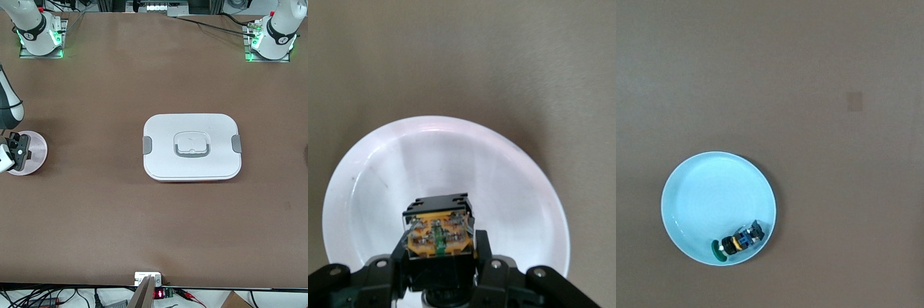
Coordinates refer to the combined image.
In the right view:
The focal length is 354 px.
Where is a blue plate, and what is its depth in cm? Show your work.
Location: (706, 199)
Endpoints: (661, 208), (776, 208)
Apparent size = 776 − 661 = 115 px
Actual size ≈ 18.7 cm
Distance = focal length × actual size ÷ apparent size = 354 × 18.7 ÷ 115 = 57.6 cm
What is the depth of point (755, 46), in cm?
54.1
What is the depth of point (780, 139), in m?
0.56
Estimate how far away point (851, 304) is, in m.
0.59
